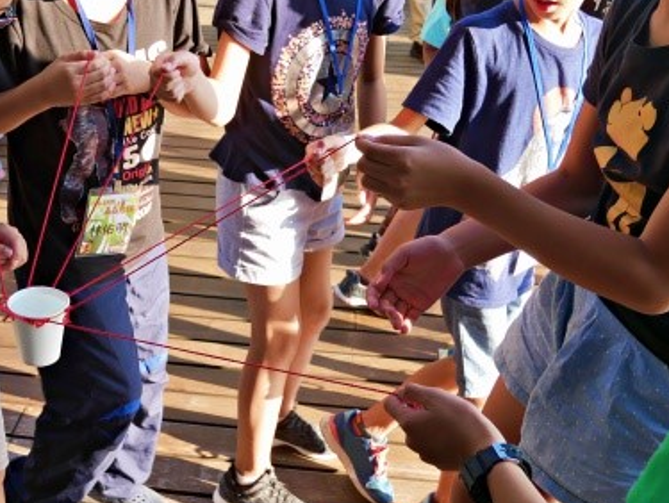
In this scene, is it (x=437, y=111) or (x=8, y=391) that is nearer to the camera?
(x=437, y=111)

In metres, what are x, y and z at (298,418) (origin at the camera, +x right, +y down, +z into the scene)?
(-0.10, 0.46, 2.93)

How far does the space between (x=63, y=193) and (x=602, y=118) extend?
104cm

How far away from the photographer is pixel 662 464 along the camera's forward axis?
959 mm

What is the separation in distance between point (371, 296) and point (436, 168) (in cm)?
40

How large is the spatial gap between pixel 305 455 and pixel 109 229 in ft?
3.46

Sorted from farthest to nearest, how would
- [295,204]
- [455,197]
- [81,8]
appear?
[295,204] > [81,8] > [455,197]

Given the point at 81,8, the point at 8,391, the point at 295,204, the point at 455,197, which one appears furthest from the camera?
the point at 8,391

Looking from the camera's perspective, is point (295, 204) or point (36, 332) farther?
point (295, 204)

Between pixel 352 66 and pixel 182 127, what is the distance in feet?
9.81

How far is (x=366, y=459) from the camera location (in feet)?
8.95

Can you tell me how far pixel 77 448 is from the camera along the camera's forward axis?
2.25 m

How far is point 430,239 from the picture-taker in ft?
6.31

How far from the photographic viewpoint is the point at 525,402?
193 centimetres

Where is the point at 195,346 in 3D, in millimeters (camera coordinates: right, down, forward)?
(-457, 313, 3434)

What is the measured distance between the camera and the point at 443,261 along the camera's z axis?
192cm

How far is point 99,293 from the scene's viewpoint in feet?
7.01

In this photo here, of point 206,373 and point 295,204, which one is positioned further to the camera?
point 206,373

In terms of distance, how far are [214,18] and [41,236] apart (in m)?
0.64

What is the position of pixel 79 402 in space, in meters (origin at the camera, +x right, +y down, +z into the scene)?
(-0.54, 0.32, 2.21)

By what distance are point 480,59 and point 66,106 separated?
2.93ft

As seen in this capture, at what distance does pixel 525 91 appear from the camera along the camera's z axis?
92.2 inches

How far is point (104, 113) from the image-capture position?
6.79 feet
